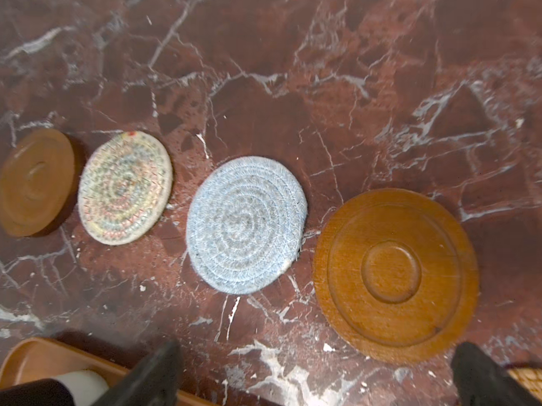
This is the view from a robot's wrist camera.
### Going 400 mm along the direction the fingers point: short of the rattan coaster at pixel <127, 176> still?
No.

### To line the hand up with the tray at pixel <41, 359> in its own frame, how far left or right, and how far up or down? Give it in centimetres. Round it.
left by 25; down by 16

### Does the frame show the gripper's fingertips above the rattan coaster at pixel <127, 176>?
No.

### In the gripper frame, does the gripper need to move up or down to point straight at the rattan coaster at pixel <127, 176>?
down

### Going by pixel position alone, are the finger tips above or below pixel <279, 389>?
Above.

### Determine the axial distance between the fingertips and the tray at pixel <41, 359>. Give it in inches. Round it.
4

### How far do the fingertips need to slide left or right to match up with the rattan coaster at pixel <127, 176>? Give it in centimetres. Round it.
left by 18

